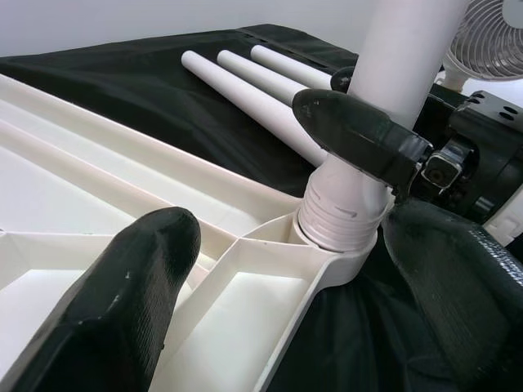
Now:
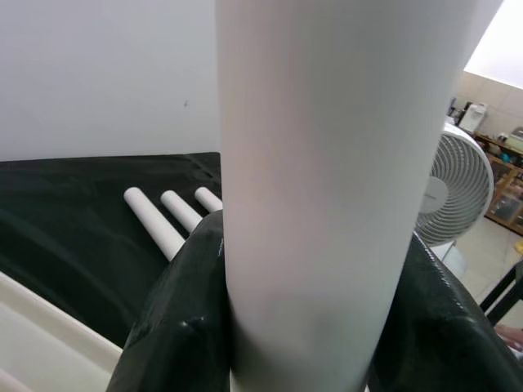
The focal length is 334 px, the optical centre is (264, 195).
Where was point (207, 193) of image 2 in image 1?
[264, 49]
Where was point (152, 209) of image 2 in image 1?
[210, 64]
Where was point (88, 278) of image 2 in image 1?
[158, 117]
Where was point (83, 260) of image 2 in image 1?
[151, 105]
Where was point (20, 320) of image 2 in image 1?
[103, 135]
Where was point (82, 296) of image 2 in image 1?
[154, 130]
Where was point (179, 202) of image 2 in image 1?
[236, 57]
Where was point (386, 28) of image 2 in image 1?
out of view
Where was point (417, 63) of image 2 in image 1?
out of view
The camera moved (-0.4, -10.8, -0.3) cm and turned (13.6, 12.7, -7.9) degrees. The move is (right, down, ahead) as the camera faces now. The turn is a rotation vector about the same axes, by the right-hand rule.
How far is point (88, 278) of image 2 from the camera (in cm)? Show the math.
In image 1: (158, 117)
Lens distortion: small
With the camera's turn undone = (158, 117) rotated by (-13.6, -12.7, 7.9) degrees = (82, 174)
Disparity in y = 174 - 278 = -104 px
Pixels from centre = 174 - 195 = -21 px
Depth = (focal length · move down - pixels from centre · move ahead) / disparity = (334 · (-10.8) - (-21) · (-0.3)) / (-104) = (-3607.2 - 6.3) / (-104) = -3613.5 / (-104) = 34.7 cm
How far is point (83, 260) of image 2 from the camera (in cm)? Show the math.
In image 1: (151, 105)
Lens distortion: small
With the camera's turn undone = (151, 105) rotated by (-13.6, -12.7, 7.9) degrees = (77, 161)
Disparity in y = 161 - 260 = -99 px
Pixels from centre = 161 - 195 = -34 px
Depth = (focal length · move down - pixels from centre · move ahead) / disparity = (334 · (-10.8) - (-34) · (-0.3)) / (-99) = (-3607.2 - 10.2) / (-99) = -3617.4 / (-99) = 36.5 cm
